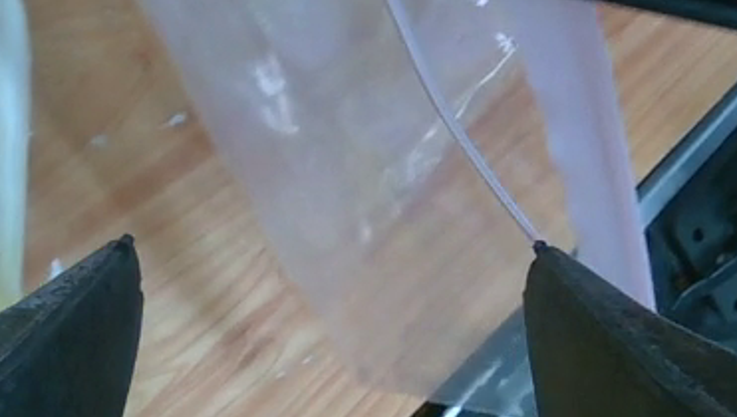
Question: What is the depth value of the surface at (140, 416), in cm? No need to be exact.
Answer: approximately 27 cm

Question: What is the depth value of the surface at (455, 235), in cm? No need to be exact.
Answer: approximately 33 cm

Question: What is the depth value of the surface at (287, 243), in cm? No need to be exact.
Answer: approximately 30 cm

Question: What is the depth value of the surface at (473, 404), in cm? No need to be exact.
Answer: approximately 33 cm

